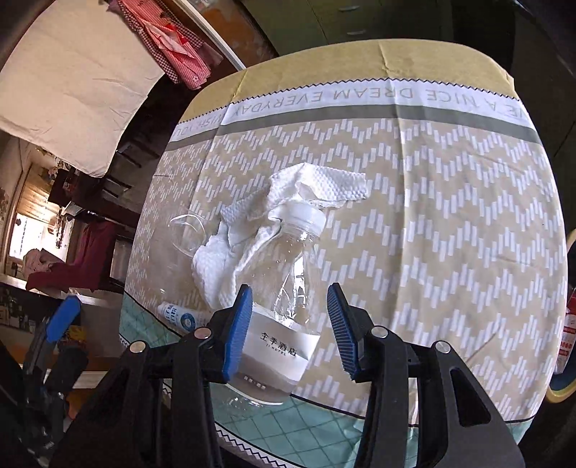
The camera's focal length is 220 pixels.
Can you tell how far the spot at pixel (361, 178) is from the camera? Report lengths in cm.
The range from the camera to the spot at pixel (361, 178) is 17.9 cm.
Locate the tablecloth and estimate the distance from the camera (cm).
(450, 216), 14.0 cm
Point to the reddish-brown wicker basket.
I don't see any reddish-brown wicker basket in this image.
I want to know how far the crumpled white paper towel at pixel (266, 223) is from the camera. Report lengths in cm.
From where the picture was taken, the crumpled white paper towel at pixel (266, 223) is about 17.4 cm away.
